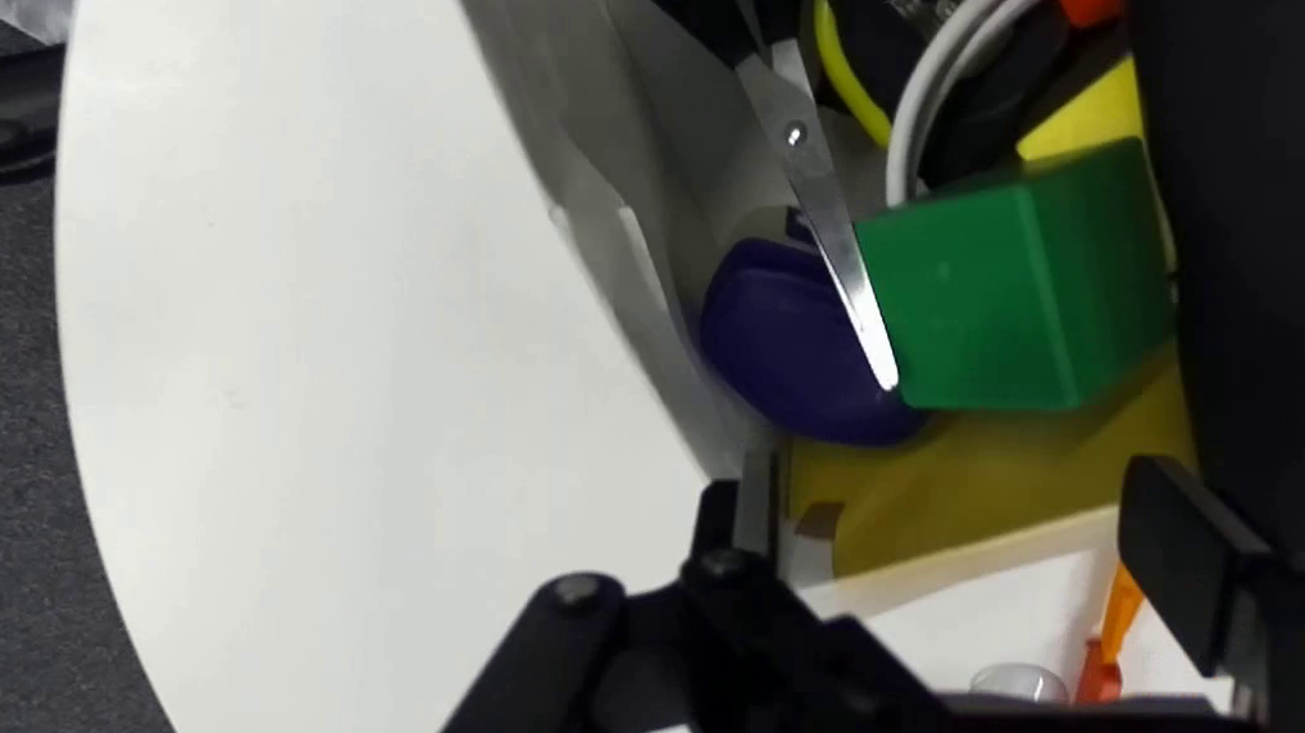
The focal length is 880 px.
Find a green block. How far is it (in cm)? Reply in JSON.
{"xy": [980, 299], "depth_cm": 19.4}
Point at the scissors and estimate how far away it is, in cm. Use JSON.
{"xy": [803, 150], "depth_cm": 22.6}
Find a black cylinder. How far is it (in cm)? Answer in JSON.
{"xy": [1300, 254], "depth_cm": 16.8}
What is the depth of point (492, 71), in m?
0.172
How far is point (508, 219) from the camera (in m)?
0.291
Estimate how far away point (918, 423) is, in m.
0.250
